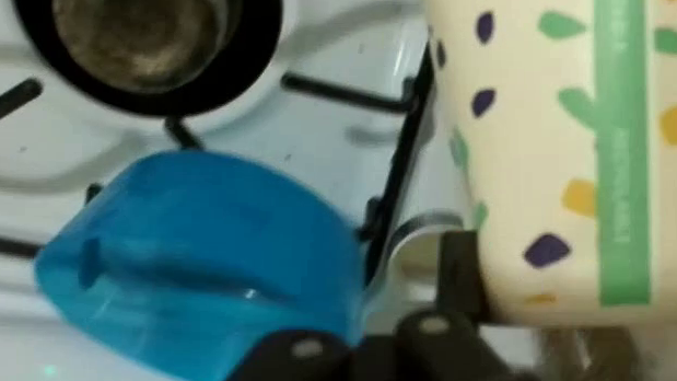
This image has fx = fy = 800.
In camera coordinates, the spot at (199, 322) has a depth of 33.3 cm.
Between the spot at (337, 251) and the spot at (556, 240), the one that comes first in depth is the spot at (556, 240).
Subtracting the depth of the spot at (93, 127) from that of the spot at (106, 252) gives -7.7 cm.
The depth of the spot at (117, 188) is 29.9 cm.
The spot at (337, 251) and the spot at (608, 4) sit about 18.1 cm from each other.
